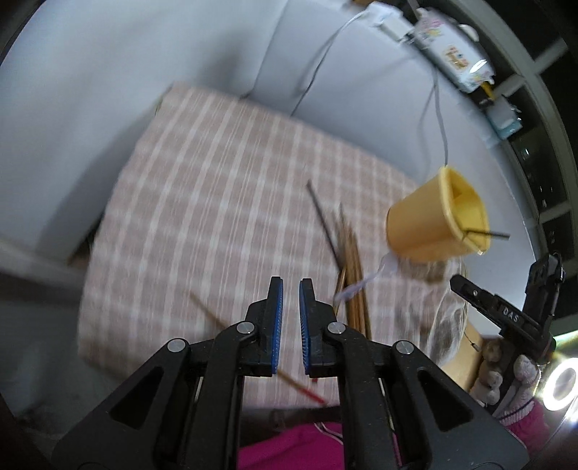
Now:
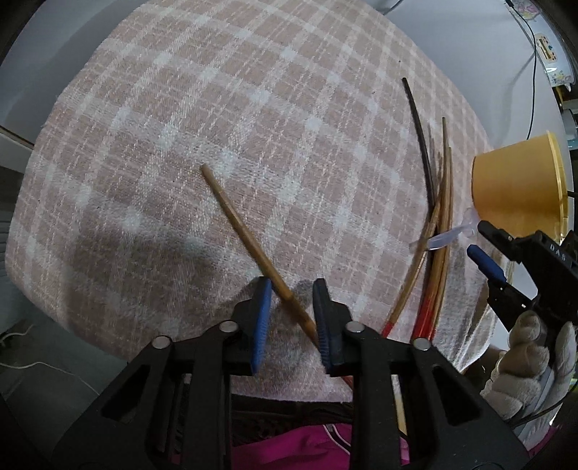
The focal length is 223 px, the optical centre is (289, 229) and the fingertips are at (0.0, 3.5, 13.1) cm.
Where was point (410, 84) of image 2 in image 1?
[315, 183]
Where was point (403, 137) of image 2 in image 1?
[309, 234]
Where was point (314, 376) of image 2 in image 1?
[281, 387]
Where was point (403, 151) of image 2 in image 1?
[310, 243]
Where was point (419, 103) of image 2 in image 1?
[324, 196]
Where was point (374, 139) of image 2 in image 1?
[286, 246]
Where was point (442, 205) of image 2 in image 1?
[346, 269]
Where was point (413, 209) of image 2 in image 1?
[324, 278]
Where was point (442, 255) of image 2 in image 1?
[354, 300]
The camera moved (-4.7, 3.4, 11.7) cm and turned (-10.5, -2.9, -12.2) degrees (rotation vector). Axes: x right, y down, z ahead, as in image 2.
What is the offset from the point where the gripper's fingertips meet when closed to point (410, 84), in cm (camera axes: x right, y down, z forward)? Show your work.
In image 1: (315, 183)
Lens distortion: too large to triangulate
Depth by eye: about 14.8 cm
Right of the camera: about 11.0 cm
Down from the camera: about -13.1 cm
From the fingertips = (right, down, depth) - fingertips = (11.0, -13.1, 14.8) - (0.0, 3.5, 13.1) = (11.0, -16.6, 1.7) cm
Between the fingers? no
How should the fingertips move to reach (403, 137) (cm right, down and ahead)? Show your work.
In image 1: (309, 234)
Lens distortion: too large to triangulate
Depth by eye: about 14.4 cm
Right of the camera: about 8.7 cm
Down from the camera: about -7.0 cm
From the fingertips = (right, down, depth) - fingertips = (8.7, -7.0, 14.4) - (0.0, 3.5, 13.1) = (8.7, -10.5, 1.3) cm
Between the fingers? no
